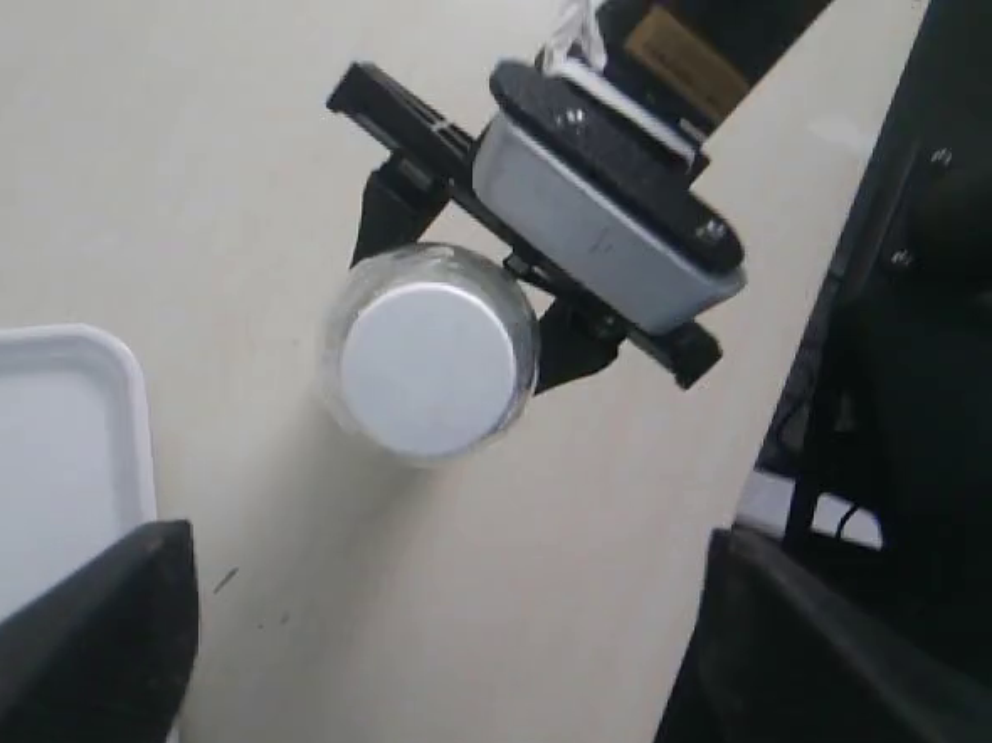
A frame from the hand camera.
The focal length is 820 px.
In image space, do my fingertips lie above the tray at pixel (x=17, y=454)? No.
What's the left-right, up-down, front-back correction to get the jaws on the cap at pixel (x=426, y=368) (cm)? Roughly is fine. Looks like 1 cm to the left, 1 cm up and 8 cm forward.
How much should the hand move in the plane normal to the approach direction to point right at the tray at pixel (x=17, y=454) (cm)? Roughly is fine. The alignment correction needed for the tray at pixel (x=17, y=454) in the gripper frame is 19 cm to the left and 10 cm down.
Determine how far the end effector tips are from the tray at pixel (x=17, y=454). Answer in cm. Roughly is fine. I'd put it at 32 cm.
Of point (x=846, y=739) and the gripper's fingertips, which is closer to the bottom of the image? Point (x=846, y=739) is nearer the bottom of the image than the gripper's fingertips.
